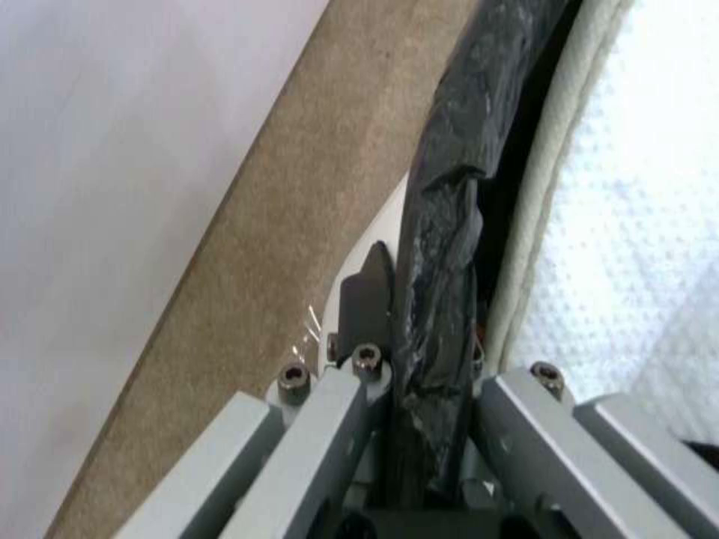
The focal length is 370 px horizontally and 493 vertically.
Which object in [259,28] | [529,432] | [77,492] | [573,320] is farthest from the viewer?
[259,28]

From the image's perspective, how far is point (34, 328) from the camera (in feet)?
0.93

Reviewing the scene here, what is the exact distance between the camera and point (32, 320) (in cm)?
27.9

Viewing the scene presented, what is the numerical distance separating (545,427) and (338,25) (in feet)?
2.19

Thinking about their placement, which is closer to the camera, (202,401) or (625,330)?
(625,330)

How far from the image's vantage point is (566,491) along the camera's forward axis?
0.217 ft

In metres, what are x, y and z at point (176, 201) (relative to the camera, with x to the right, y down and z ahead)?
(-0.201, -0.054, 0.399)

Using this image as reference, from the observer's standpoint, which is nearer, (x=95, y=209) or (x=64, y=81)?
(x=64, y=81)

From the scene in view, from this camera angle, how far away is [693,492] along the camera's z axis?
0.206ft

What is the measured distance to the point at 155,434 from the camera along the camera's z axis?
1.261 ft

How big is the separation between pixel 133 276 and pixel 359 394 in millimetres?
360

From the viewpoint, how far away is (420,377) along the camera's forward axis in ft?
0.28

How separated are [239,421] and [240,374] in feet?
1.17

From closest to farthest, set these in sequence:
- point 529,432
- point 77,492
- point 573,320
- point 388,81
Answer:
1. point 529,432
2. point 573,320
3. point 77,492
4. point 388,81

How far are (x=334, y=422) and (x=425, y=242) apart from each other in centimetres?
3.7

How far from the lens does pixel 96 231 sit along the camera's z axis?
1.034 ft

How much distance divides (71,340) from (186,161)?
17.2cm

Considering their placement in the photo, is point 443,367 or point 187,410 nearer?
point 443,367

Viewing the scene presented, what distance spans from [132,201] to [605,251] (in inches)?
14.78

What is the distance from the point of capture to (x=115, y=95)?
0.30m

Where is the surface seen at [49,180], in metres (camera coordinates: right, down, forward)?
(-0.231, -0.048, 0.270)

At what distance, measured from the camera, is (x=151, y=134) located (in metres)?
0.35

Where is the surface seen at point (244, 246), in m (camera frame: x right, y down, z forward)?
(-0.147, -0.020, 0.470)
